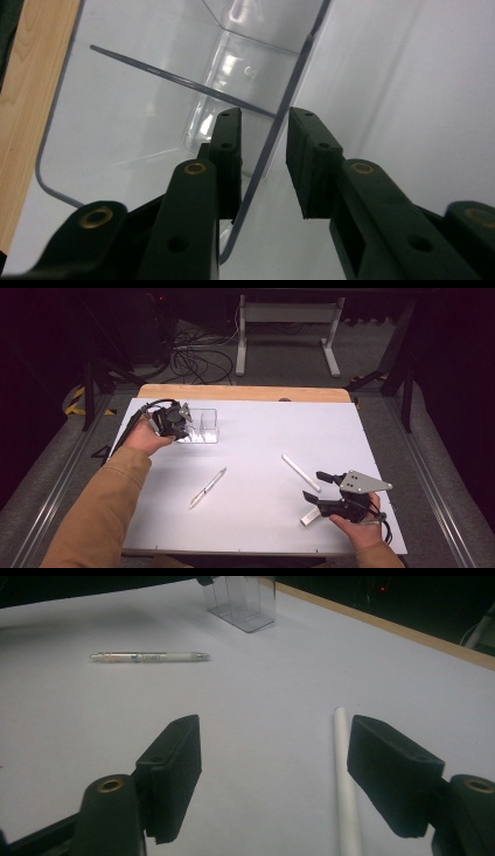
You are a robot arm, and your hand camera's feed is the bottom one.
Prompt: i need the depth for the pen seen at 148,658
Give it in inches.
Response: 12.6in.

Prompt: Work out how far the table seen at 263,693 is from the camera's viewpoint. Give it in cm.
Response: 27.9cm.

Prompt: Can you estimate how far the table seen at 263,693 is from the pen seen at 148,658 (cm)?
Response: 15.5cm.

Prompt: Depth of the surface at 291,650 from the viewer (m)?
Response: 0.352m.

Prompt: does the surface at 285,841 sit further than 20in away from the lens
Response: No.

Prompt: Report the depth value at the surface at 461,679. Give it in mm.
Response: 309mm.

